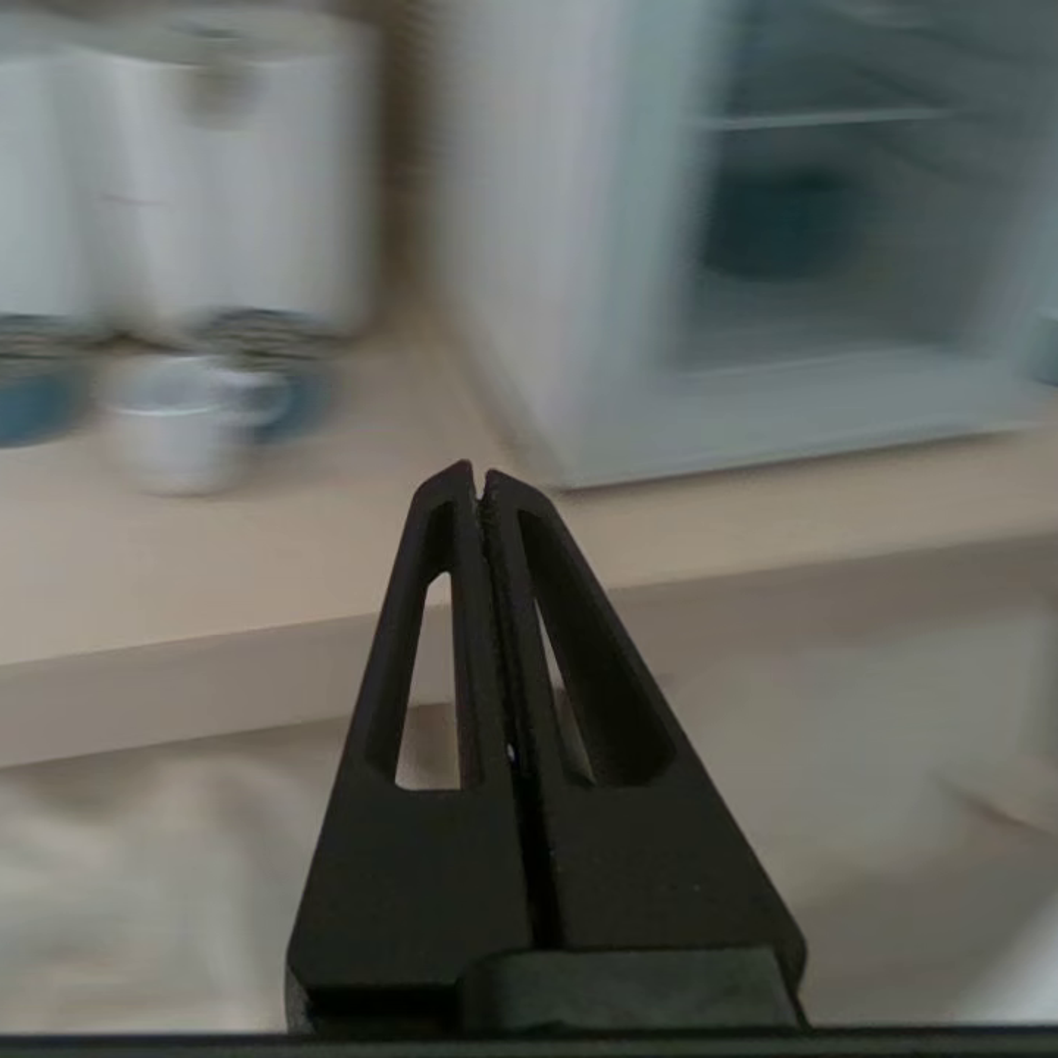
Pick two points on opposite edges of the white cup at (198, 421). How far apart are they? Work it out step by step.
True size ≈ 9.3 cm
Edge pixels: (198, 356), (198, 494)
Size in the image = 494 - 356 = 138 px
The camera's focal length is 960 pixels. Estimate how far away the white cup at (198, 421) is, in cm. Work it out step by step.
Depth = focal length · true size / size in the image = 960 · 9.3 / 138 = 64.7 cm
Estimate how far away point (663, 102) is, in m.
0.495
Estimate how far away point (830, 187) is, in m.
0.760
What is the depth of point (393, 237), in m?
0.913
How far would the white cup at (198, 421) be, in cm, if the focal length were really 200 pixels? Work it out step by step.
Depth = focal length · true size / size in the image = 200 · 9.3 / 138 = 13.5 cm
